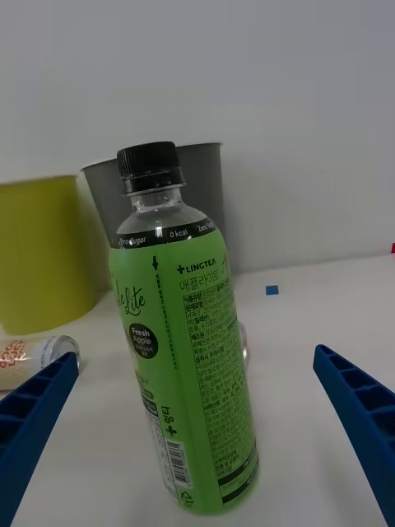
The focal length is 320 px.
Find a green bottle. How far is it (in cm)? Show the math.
Position in the image: (176, 346)
Edges: (127, 339), (237, 317)
Span in the image = sqrt((237 - 127)**2 + (339 - 317)**2) = 112 px
Real span ~ 5.9 cm
Depth = focal length * real span / span in the image = 320 * 5.9 / 112 = 16.9 cm
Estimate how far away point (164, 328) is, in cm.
15.1
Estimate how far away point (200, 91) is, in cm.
51.4
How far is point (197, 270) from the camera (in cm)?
14.8
